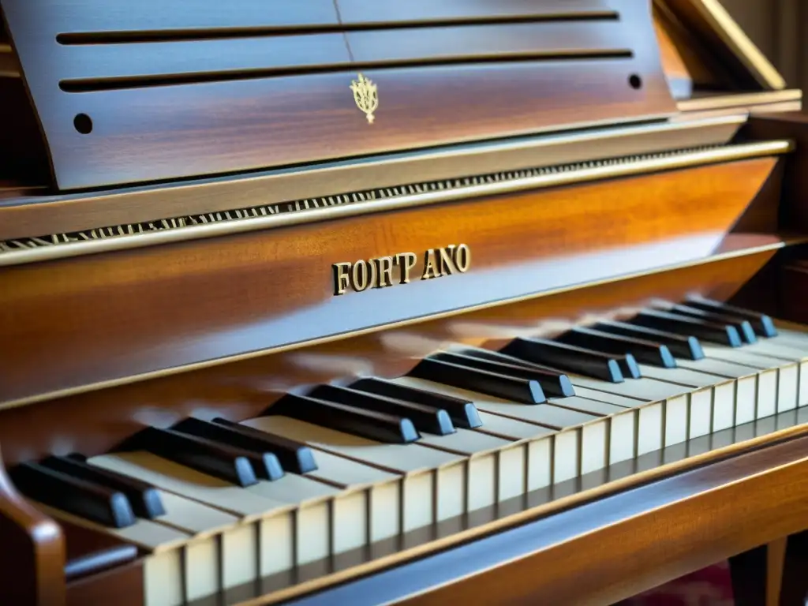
Say which is physically larger, the brass inlay ornament at 401,268 or the varnished wooden panel at 329,117.
=> the varnished wooden panel
What's the biggest dimension of the gold decorative emblem at 365,95?
=> 3.2 cm
Looking at this photo, what's the depth of the varnished wooden panel at 329,117?
=> 115.2 cm
Could you estimate how far the black key at 346,419 is from the camera?
=> 106.4 cm
